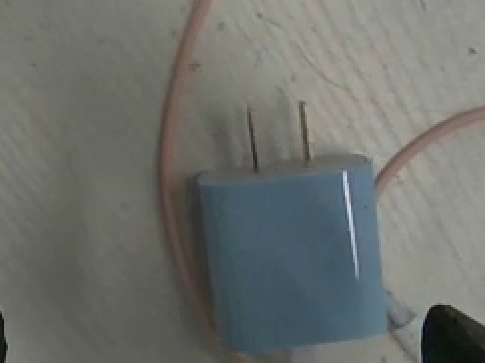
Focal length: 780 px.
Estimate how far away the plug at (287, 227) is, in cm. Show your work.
True size ≈ 4.1 cm
Edges: (204, 238), (376, 217)
Apparent size = sqrt((376 - 204)^2 + (238 - 217)^2) = 173 px
Distance from the camera = focal length * true size / apparent size = 780 * 4.1 / 173 = 18.5 cm
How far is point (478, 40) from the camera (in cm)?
20.2
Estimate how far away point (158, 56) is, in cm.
19.8
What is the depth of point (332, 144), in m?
0.205
